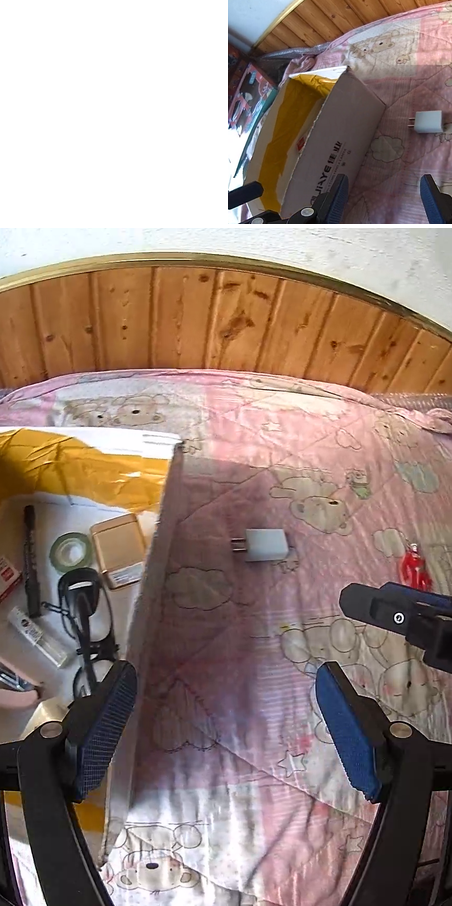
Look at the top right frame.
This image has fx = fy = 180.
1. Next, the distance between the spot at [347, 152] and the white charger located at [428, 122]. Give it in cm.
13.1cm
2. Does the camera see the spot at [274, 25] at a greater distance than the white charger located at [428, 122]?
yes
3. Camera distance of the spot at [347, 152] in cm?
27.1cm
